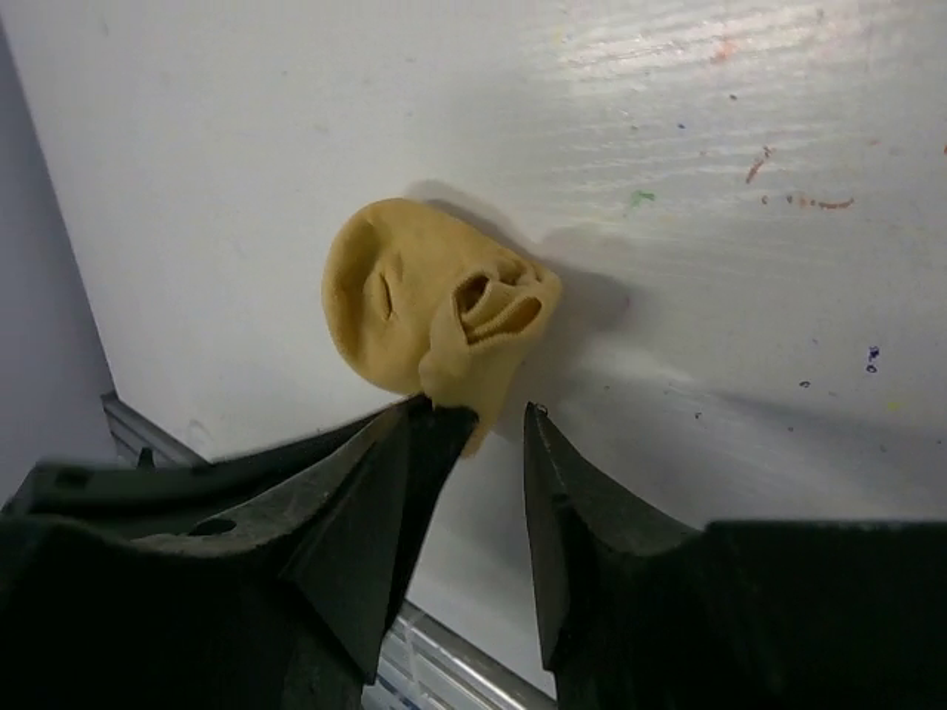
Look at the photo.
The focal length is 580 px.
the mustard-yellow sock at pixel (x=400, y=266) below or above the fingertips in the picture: above
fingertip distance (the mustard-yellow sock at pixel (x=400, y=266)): 75 mm
